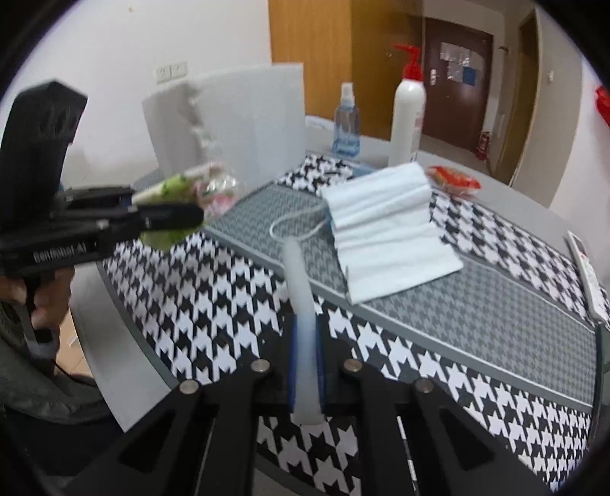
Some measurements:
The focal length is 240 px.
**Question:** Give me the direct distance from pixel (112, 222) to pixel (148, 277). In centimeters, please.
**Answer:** 12.3 cm

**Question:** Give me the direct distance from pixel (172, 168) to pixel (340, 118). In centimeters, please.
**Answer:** 26.8 cm

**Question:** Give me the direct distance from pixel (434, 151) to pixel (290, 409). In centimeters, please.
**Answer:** 320.1 cm

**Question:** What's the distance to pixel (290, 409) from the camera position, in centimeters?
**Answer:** 6.7 cm

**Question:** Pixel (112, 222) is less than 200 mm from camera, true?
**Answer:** yes

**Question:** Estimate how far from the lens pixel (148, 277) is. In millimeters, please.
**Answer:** 197 mm

